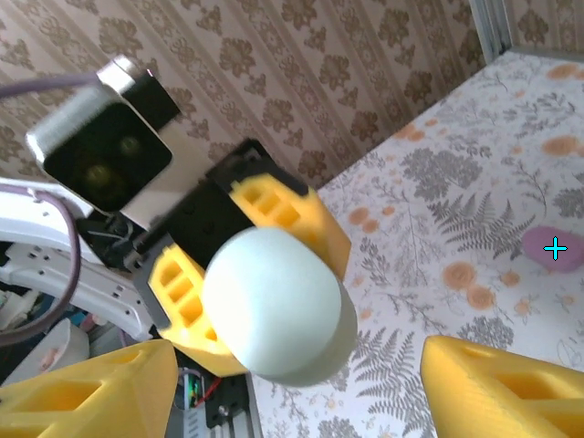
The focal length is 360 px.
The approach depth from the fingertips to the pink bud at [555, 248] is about 26 centimetres.
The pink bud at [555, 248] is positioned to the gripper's right.
